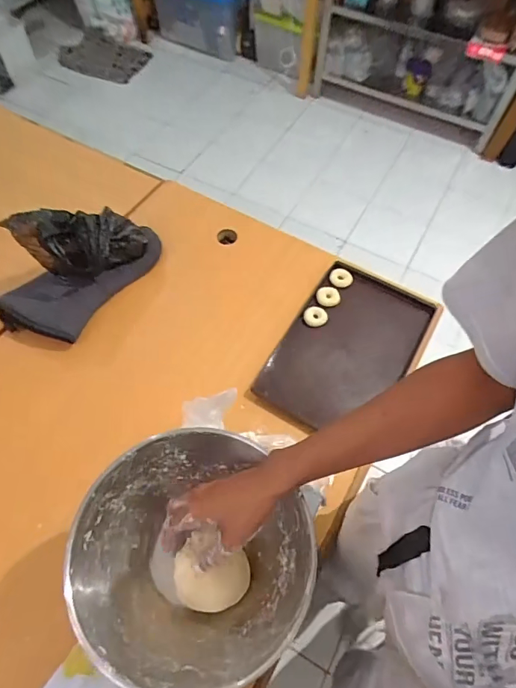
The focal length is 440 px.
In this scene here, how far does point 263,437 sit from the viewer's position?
74.4 centimetres

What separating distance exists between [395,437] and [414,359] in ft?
1.55

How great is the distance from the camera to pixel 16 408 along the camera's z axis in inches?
32.37

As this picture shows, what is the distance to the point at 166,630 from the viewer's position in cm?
50.1

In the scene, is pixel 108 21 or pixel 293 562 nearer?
pixel 293 562

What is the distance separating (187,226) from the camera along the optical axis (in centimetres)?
99.2

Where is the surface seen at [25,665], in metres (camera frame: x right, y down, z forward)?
(-0.330, 0.458, 0.619)

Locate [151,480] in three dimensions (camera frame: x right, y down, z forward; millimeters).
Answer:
(-137, 177, 566)

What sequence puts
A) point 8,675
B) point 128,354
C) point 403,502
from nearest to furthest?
1. point 403,502
2. point 8,675
3. point 128,354

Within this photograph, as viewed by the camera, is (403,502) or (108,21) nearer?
(403,502)

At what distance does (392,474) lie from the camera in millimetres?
550

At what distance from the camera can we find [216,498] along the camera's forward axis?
45.6 centimetres

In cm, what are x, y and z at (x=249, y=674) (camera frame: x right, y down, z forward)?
(-0.9, 31.8, 41.9)

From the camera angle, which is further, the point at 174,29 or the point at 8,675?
the point at 174,29

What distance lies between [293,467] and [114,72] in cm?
265.2

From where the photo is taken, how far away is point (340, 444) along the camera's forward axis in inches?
17.41

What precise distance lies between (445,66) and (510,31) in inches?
11.12

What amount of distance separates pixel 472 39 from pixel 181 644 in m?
2.55

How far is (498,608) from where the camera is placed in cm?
33.2

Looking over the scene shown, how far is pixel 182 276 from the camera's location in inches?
38.17

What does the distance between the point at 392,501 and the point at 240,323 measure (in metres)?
0.56

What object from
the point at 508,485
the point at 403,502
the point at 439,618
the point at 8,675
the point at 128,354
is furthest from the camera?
the point at 128,354

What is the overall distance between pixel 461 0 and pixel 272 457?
7.614ft
